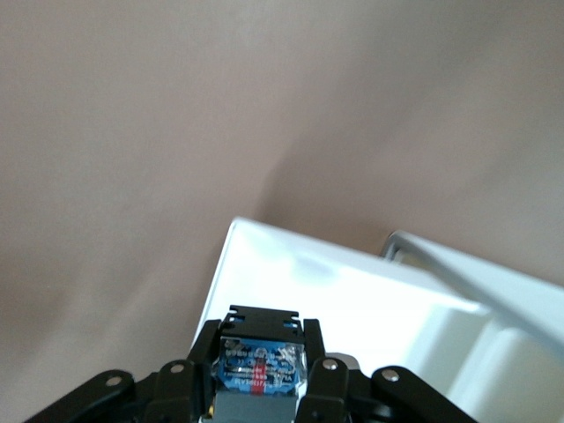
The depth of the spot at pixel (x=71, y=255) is 12.0 in.
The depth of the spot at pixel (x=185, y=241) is 12.7 in.
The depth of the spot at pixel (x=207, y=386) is 4.9 in.
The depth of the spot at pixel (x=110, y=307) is 12.7 in.
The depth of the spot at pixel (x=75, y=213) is 11.8 in.
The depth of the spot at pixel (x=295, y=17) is 11.2 in.
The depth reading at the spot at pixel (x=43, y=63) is 10.5 in.
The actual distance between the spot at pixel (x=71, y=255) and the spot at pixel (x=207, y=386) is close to 9.7 in.
